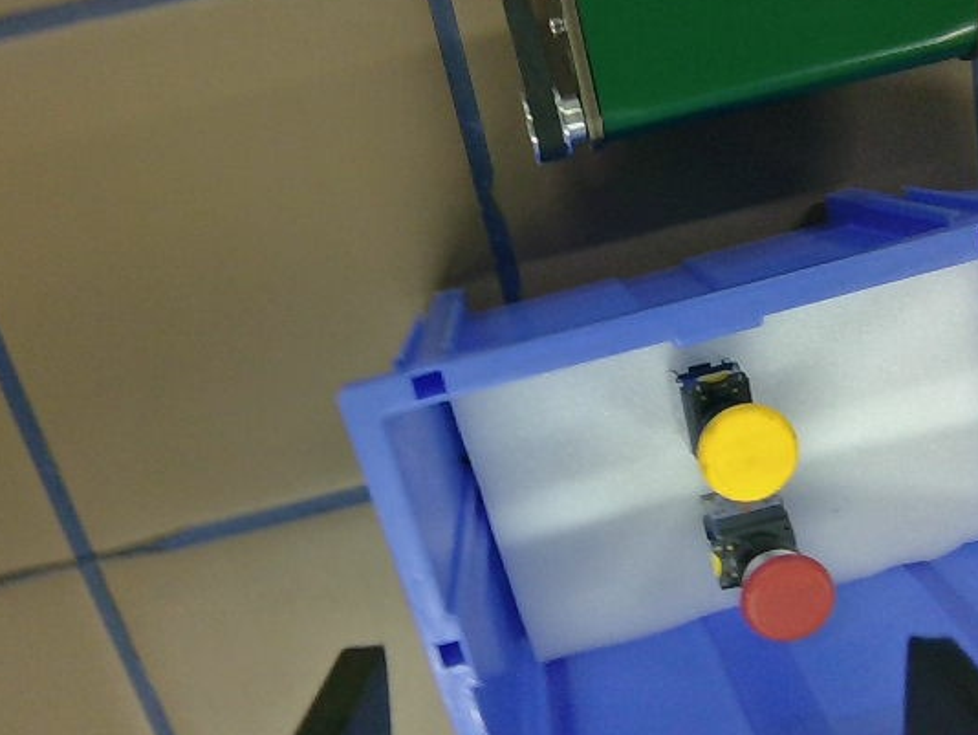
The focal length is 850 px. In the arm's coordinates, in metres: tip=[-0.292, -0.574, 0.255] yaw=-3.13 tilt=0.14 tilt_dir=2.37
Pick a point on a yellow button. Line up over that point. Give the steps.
Yellow button: pixel (748, 446)
Where the gripper would land: (554, 375)
Error right in the picture ≈ 0.070 m
Error up in the picture ≈ -0.015 m
Picture right, in the arm's axes = (cos(yaw), sin(yaw)) = (cos(-3.13), sin(-3.13)) = (-1.000, -0.012)
Picture up, in the arm's axes = (-sin(yaw), cos(yaw)) = (0.012, -1.000)
Move = error right * picture right + error up * picture up = 0.070 * (-1.000, -0.012) + (-0.015) * (0.012, -1.000) = (-0.070, 0.014) m
Target = tip + move = (-0.292, -0.574) + (-0.070, 0.014) = (-0.362, -0.560) m
Length of the move = sqrt((-0.070)^2 + 0.014^2) = 0.071 m
Already lined up (within 0.02 m)? 0.071 >= 0.02, so no
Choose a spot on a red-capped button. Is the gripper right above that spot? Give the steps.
Red-capped button: pixel (788, 592)
Where the gripper would land: (554, 375)
Error right in the picture ≈ 0.085 m
Error up in the picture ≈ -0.075 m
Picture right, in the arm's axes = (cos(yaw), sin(yaw)) = (cos(-3.13), sin(-3.13)) = (-1.000, -0.012)
Picture up, in the arm's axes = (-sin(yaw), cos(yaw)) = (0.012, -1.000)
Move = error right * picture right + error up * picture up = 0.085 * (-1.000, -0.012) + (-0.075) * (0.012, -1.000) = (-0.086, 0.074) m
Target = tip + move = (-0.292, -0.574) + (-0.086, 0.074) = (-0.378, -0.500) m
Length of the move = sqrt((-0.086)^2 + 0.074^2) = 0.113 m
Lined up (within 0.02 m)? 0.113 >= 0.02, so no
